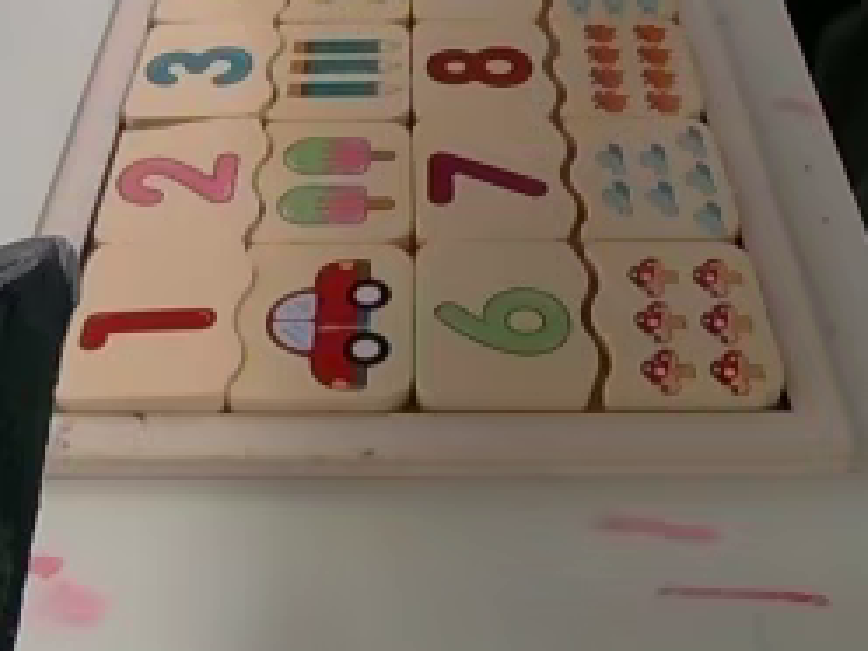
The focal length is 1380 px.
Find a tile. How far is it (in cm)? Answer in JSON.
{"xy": [323, 327], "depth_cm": 21.9}
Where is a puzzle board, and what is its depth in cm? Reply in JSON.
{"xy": [418, 204], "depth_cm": 24.3}
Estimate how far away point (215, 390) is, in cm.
20.8
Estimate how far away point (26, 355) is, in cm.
9.0
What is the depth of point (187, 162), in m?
0.254
